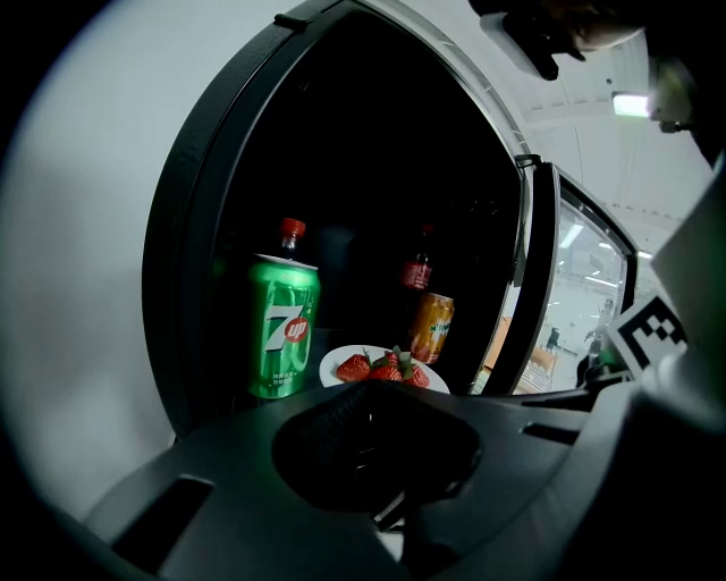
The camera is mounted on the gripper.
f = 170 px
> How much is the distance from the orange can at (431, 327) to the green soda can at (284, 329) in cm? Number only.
20.7
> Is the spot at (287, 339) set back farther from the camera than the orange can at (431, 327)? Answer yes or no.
No
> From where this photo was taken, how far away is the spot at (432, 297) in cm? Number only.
24.6
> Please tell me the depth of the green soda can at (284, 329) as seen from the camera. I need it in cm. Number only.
10.8
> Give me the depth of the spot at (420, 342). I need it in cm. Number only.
25.2
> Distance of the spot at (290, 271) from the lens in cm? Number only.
10.7
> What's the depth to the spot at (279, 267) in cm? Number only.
10.3
